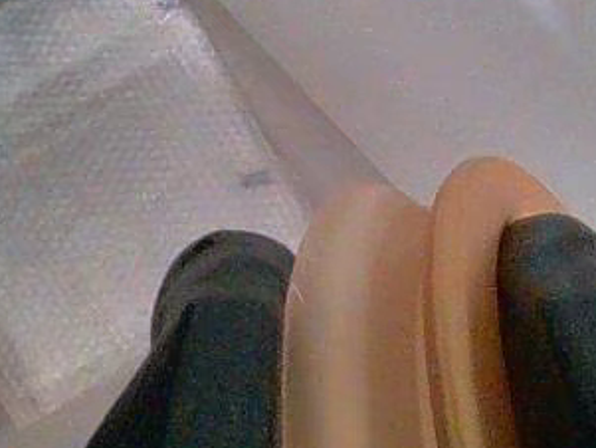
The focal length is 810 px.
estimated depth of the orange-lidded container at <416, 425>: 6.9 centimeters
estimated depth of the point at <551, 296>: 7.2 centimeters
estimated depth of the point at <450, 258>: 8.3 centimeters
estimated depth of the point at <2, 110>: 67.1 centimeters
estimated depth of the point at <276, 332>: 7.4 centimeters
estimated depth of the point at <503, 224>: 9.4 centimeters
